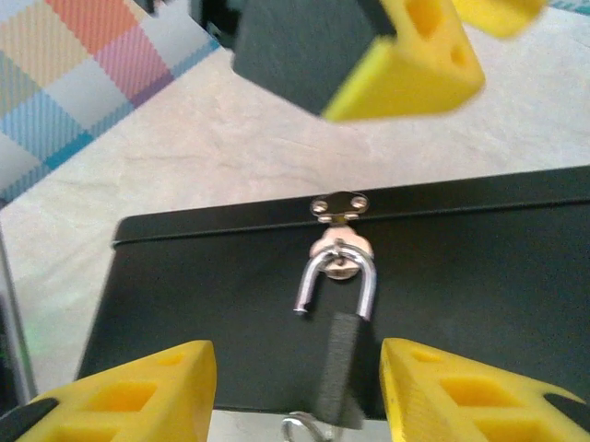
**Question:** please estimate depth for the padlock at (341, 368)
(Unit: millimetres) Tell me briefly.
**Answer:** Seen from the camera, the padlock at (341, 368) lies at a depth of 104 millimeters.

**Question:** Is point (64, 129) less than 400 millimeters out from the lens? Return a boolean.
**Answer:** False

**Question:** Nearer to camera: point (570, 177), or point (122, 211)? Tell me briefly.
**Answer:** Measured from the camera, the closer of point (570, 177) and point (122, 211) is point (570, 177).

**Question:** Which of point (583, 198) and point (364, 39) is at the front, depth-wise? Tell me briefly.
**Answer:** In the comparison between point (583, 198) and point (364, 39), the closer to the camera is point (364, 39).

